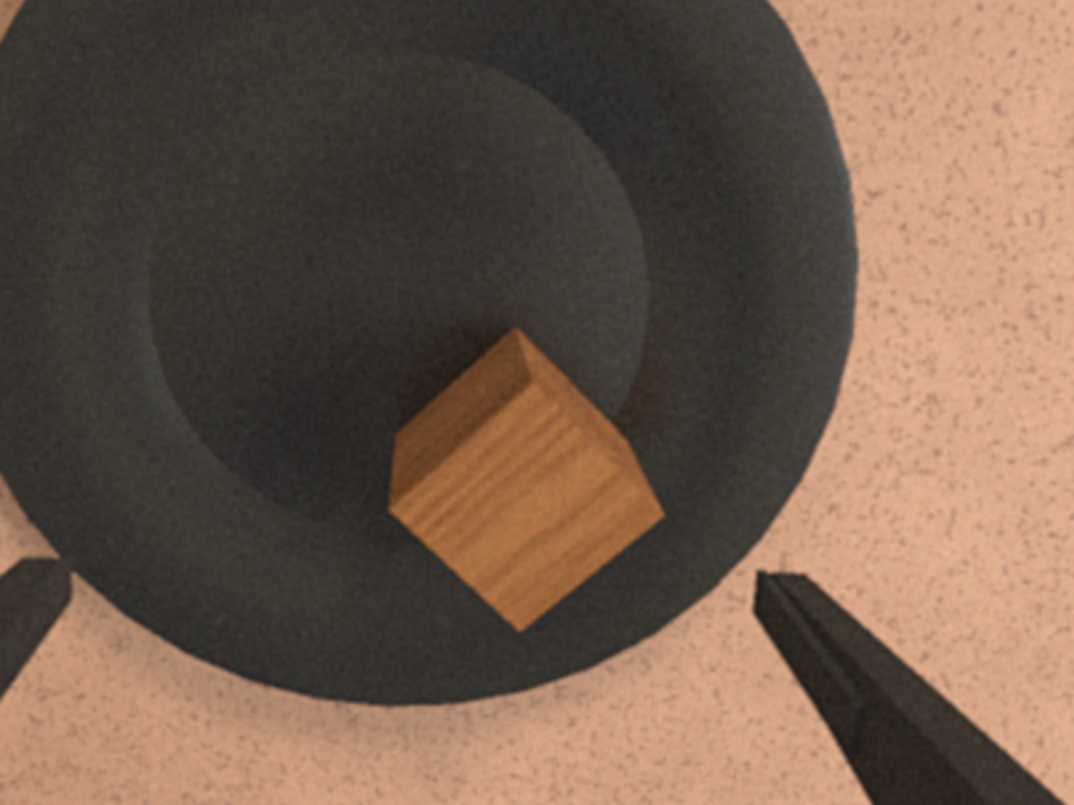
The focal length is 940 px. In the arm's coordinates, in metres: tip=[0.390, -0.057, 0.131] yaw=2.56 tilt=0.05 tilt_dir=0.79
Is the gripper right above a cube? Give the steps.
Cube: at (519, 482)
Where the gripper would land: (422, 331)
Gap right in the picture ≈ 0.022 m
Gap up in the picture ≈ -0.020 m
Picture right, in the arm's axes = (cos(yaw), sin(yaw)) = (cos(2.56), sin(2.56)) = (-0.836, 0.549)
Picture up, in the arm's axes = (-sin(yaw), cos(yaw)) = (-0.549, -0.836)
Move = gap right × picture right + gap up × picture up = 0.022 × (-0.836, 0.549) + (-0.020) × (-0.549, -0.836) = (-0.007, 0.029) m
New position = tip + move = (0.390, -0.057) + (-0.007, 0.029) = (0.383, -0.028) m
Distance to move = √((-0.007)² + 0.029²) = 0.030 m
Lined up (within 0.02 m)? 0.030 ≥ 0.02, so no
